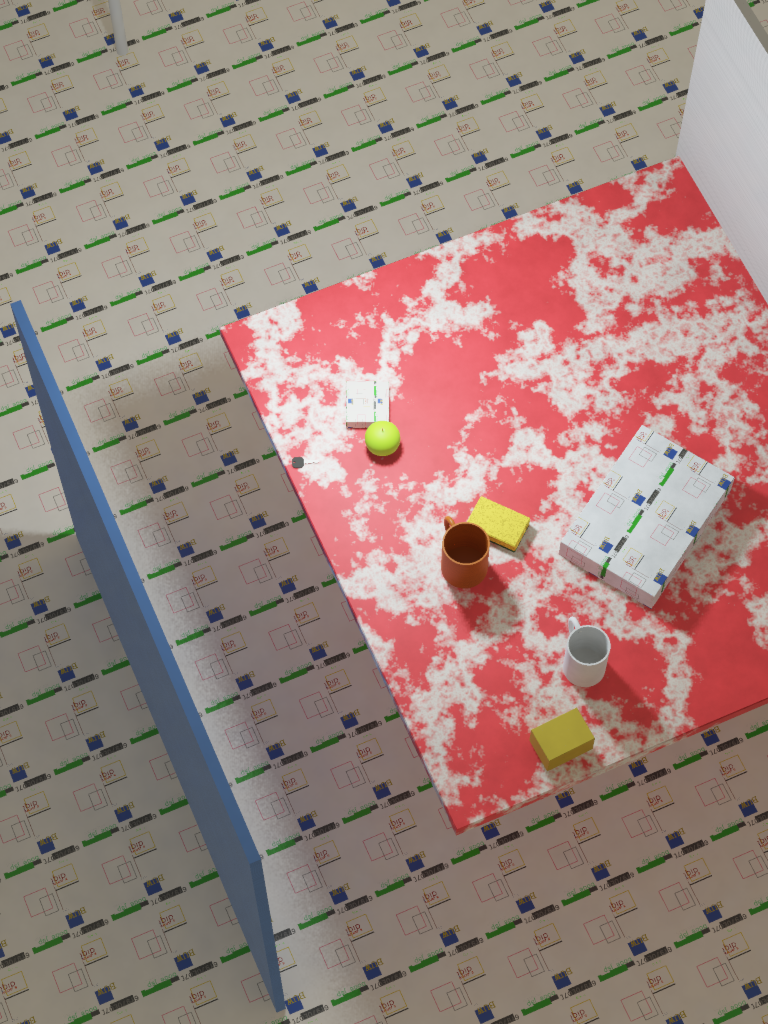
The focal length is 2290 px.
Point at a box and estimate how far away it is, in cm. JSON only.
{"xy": [562, 739], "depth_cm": 399.0}
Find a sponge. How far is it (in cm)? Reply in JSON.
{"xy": [500, 523], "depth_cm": 420.4}
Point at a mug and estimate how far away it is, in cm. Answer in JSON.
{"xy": [464, 553], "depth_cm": 420.3}
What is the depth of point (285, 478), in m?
5.008
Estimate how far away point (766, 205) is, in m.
4.262
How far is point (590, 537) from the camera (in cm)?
415.9
